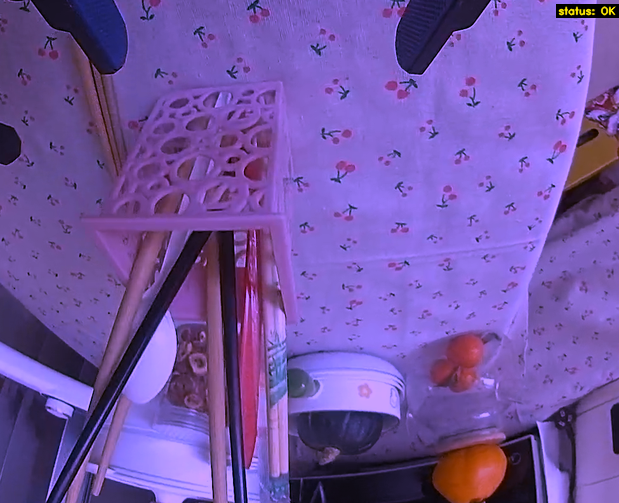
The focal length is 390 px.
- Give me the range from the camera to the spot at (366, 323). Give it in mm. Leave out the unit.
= 386
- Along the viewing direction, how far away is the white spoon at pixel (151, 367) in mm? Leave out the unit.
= 151
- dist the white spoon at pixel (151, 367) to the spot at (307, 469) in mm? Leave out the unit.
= 611
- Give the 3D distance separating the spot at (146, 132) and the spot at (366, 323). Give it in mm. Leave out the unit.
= 288
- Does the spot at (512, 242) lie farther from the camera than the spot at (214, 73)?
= yes
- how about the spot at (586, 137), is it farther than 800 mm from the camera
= no
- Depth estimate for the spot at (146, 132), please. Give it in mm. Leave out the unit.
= 165
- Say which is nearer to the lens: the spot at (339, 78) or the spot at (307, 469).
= spot at (339, 78)
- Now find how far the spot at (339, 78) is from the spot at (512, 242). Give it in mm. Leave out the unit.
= 201
